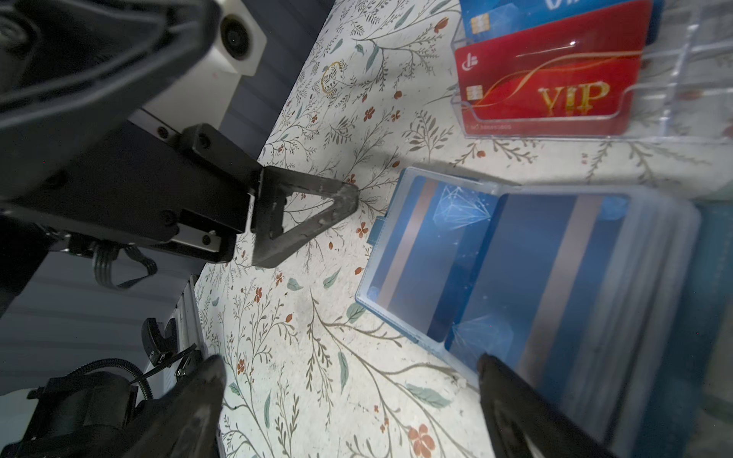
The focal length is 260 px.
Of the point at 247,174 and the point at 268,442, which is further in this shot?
the point at 268,442

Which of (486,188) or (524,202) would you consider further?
(486,188)

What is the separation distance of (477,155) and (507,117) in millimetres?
28

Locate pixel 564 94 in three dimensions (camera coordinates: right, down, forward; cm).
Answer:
(11.2, -6.4, 13.6)

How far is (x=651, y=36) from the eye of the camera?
4.24 inches

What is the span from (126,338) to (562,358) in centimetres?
71.2

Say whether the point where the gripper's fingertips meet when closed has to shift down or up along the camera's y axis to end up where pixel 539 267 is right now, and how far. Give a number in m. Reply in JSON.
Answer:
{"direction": "up", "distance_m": 0.032}

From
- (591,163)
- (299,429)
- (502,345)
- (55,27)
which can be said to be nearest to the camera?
(55,27)

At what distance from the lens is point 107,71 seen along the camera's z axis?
63mm

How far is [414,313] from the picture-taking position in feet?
0.504

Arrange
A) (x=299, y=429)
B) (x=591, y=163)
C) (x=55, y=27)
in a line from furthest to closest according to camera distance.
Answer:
(x=299, y=429)
(x=591, y=163)
(x=55, y=27)

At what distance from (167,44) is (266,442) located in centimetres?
28.5

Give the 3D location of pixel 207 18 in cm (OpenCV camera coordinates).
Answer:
(-3.5, -4.6, 6.2)

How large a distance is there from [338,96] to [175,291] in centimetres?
51.2

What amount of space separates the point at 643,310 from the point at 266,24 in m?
0.634

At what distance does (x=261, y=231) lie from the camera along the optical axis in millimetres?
167

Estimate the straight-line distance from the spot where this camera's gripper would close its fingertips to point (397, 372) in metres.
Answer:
0.091

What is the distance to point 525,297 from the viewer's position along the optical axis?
0.113 meters

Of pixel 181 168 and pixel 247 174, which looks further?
pixel 247 174

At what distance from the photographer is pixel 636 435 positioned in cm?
8.6

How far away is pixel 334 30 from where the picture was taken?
0.461 meters

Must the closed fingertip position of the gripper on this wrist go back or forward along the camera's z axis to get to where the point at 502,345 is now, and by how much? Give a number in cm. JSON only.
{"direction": "forward", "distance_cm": 2.0}

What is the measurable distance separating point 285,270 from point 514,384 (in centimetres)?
26.2

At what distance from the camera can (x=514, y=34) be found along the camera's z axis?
137mm

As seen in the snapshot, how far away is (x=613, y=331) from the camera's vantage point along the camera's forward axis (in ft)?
0.296

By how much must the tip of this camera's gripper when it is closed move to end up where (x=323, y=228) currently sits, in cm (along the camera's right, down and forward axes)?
(-1.6, -4.8, 5.8)

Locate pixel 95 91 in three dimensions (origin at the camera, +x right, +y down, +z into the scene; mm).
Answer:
(-62, -30, 62)
